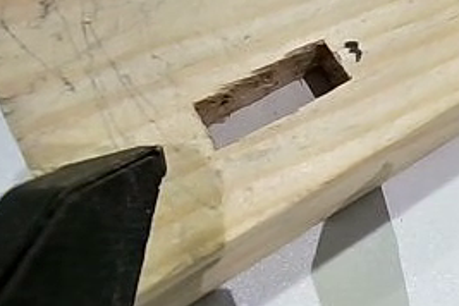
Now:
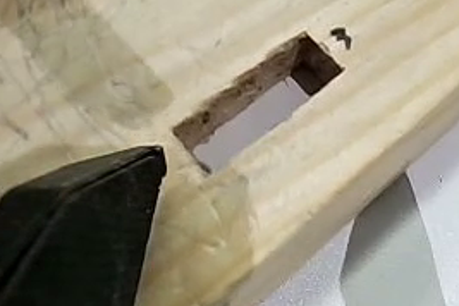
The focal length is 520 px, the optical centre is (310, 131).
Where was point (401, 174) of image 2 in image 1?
[380, 181]
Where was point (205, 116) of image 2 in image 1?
moved
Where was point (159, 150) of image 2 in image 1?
on the gripper
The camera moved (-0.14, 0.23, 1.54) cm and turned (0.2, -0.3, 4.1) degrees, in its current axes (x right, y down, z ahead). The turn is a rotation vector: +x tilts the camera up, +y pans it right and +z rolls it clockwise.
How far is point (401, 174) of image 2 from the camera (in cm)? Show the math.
Match in image 1: (380, 181)
Lens distortion: small
Without the rotation = (380, 181) rotated by (-0.2, 0.3, -4.1) degrees = (386, 178)
Shift in x = 386 - 401 = -15 px
Pixels from centre = 386 - 310 = 76 px
Depth = (focal length * move right - pixels from centre * move ahead) / shift = (520 * (-0.14) - 76 * 1.54) / (-15) = (-72.8 - 117.04) / (-15) = -189.84 / (-15) = 12.7 cm
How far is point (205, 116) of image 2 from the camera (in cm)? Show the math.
Match in image 1: it moved, so can't triangulate
Depth by eye ≈ 11.3 cm
